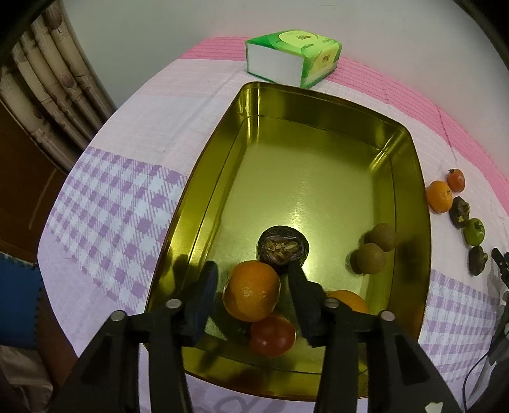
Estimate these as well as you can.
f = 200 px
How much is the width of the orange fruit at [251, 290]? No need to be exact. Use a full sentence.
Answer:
The orange fruit at [251, 290] is roughly 3 cm across.
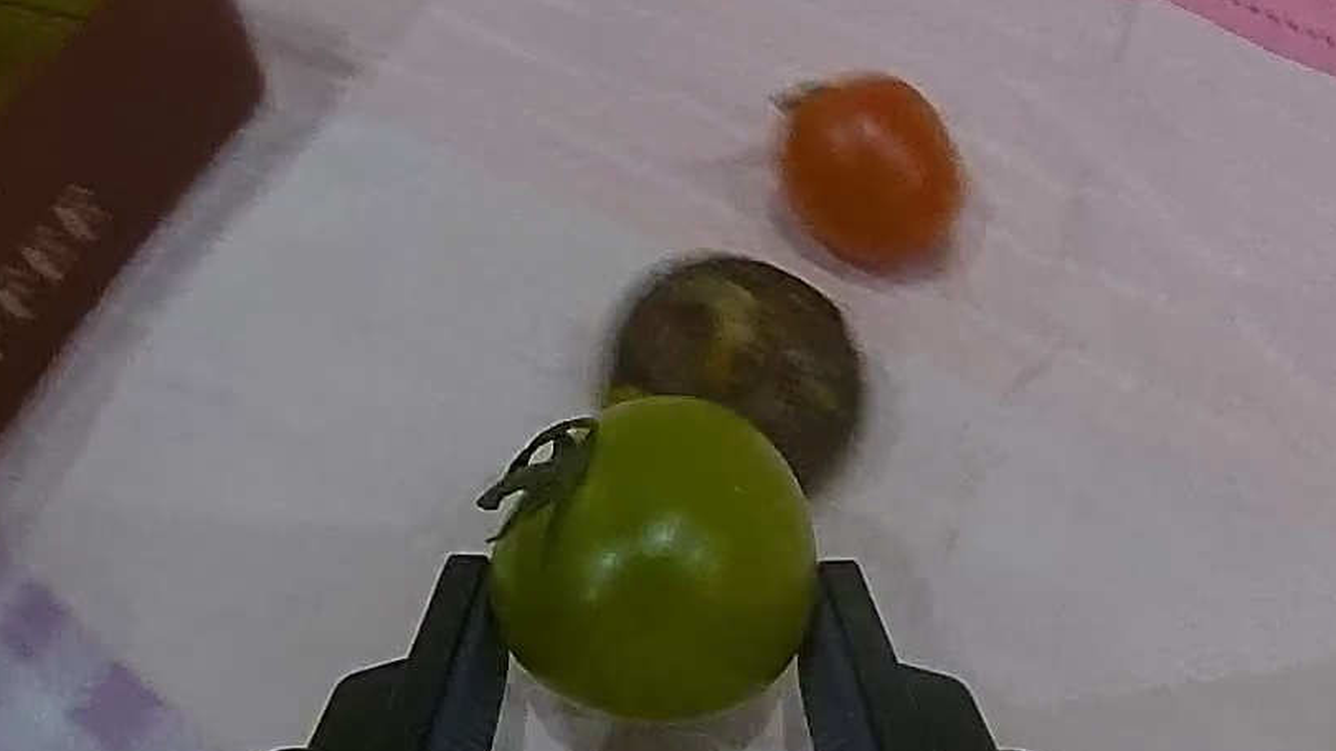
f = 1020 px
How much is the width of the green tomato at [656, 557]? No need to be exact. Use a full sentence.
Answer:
The green tomato at [656, 557] is roughly 3 cm across.
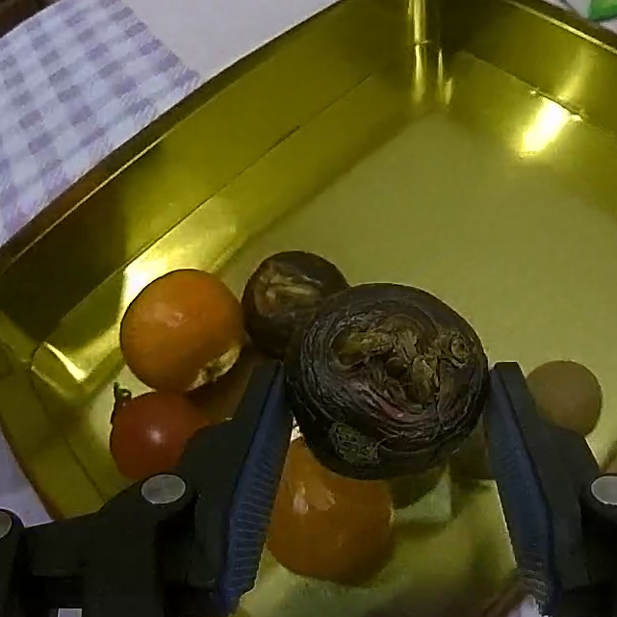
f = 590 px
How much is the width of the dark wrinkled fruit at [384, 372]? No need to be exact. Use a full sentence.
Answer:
The dark wrinkled fruit at [384, 372] is roughly 4 cm across.
